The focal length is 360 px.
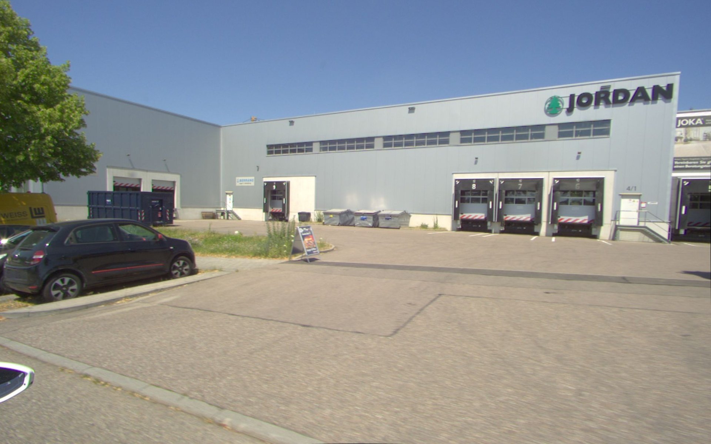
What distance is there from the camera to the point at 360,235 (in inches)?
819

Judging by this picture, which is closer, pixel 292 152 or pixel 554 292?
pixel 554 292

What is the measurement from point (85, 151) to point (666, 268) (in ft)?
57.2

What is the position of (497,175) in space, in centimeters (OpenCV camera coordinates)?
(1188, -427, 3049)

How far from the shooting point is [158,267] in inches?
340

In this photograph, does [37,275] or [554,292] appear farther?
[37,275]

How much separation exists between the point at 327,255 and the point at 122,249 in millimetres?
5898

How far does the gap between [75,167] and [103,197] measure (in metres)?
17.6

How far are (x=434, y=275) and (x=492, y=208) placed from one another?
24.3 meters

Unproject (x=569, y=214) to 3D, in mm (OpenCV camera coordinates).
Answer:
(16682, -1065, 28400)

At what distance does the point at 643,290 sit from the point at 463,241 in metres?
11.5

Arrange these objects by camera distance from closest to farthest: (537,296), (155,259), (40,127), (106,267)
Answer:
(537,296) → (106,267) → (155,259) → (40,127)

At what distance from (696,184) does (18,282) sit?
35811mm

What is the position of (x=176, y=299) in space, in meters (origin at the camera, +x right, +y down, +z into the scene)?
(-3.40, 1.28, 6.89)

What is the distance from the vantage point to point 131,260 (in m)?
8.04

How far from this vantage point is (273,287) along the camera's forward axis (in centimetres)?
748

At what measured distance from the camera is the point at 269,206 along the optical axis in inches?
1680

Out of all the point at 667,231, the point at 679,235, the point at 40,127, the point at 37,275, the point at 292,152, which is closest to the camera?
the point at 37,275

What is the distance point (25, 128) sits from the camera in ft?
35.7

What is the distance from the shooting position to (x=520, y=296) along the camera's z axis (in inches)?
241

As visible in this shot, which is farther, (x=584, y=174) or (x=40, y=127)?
(x=584, y=174)

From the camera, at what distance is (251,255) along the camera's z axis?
12353 millimetres

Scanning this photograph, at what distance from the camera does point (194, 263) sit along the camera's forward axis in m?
9.44
